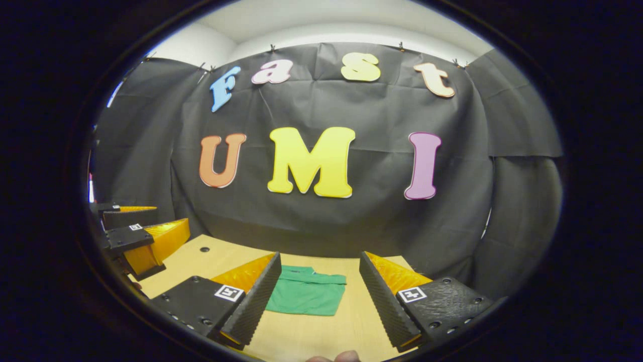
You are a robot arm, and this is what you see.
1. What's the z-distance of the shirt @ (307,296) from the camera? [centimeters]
about 41.3 cm
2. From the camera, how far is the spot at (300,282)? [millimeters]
about 490 mm
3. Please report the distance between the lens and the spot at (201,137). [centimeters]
about 69.5 cm
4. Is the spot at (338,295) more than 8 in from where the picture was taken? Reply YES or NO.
YES
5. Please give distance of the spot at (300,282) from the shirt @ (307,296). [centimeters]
about 8.4 cm
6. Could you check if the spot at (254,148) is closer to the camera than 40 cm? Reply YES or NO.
NO
